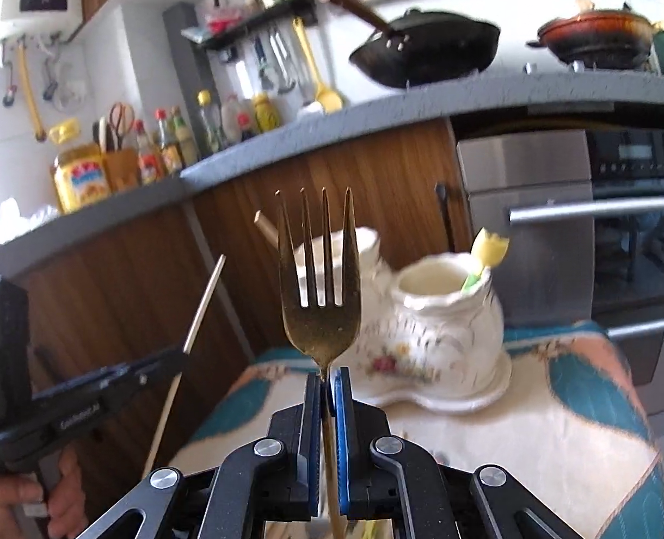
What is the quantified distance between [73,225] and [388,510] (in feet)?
1.521

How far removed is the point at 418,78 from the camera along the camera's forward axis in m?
0.591

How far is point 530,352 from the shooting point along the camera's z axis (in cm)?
28.6

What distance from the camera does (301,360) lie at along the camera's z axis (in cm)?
39.4

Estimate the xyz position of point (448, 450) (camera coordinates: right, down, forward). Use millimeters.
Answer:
(91, 138, 221)

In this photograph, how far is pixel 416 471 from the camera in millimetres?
65

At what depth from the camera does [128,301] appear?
440 mm

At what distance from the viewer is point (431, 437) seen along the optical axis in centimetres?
23.9

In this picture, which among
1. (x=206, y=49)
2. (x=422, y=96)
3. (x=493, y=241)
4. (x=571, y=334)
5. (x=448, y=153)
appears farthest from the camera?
(x=206, y=49)

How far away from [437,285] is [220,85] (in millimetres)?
1130

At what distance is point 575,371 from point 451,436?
13.5 centimetres

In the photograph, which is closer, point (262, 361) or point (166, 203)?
point (262, 361)

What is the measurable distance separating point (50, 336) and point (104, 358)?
9.1 cm

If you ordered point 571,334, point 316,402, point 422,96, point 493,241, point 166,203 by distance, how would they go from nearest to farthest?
point 316,402 < point 493,241 < point 571,334 < point 422,96 < point 166,203

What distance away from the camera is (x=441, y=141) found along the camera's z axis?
16.61 inches

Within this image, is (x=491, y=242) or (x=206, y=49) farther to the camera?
(x=206, y=49)

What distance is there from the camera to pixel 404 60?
553 mm

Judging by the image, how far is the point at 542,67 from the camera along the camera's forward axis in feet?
2.334

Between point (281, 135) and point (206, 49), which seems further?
point (206, 49)

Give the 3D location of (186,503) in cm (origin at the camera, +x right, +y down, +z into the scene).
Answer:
(-3.5, 5.5, 6.0)

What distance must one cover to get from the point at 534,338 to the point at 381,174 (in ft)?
0.986

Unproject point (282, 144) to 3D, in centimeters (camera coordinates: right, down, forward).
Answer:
(-7.2, -18.4, 46.5)

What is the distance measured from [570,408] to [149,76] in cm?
126.4
